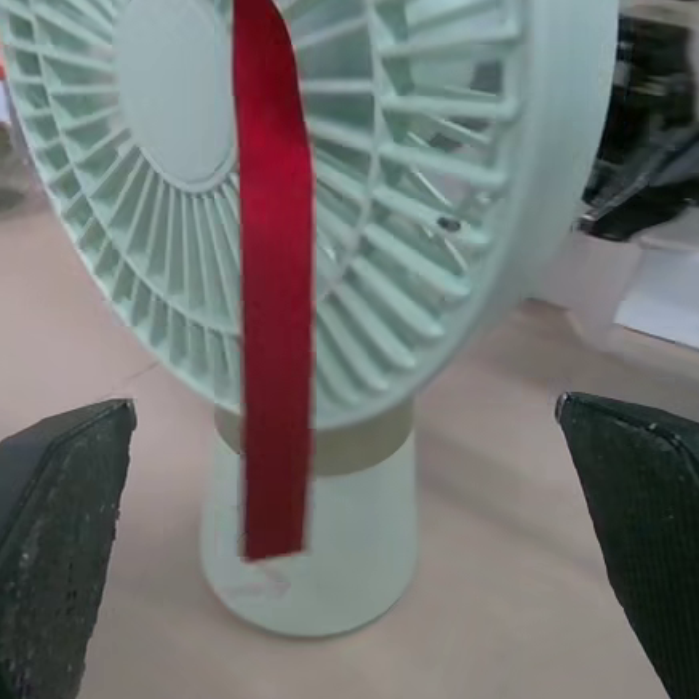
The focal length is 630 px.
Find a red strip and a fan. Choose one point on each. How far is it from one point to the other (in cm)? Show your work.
Red strip: at (272, 378), depth ≈ 10.7 cm
Fan: at (453, 106), depth ≈ 8.8 cm
Gap in the image plane ≈ 4.7 cm
Depth gap = 10.7 − 8.8 = 1.9 cm
Straight-line distance = √(gap in the image plane² + depth gap²) = √(4.7² + 1.9²) = 5.1 cm
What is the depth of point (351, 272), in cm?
11.4
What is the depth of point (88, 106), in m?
0.147
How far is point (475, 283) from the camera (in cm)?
9.8
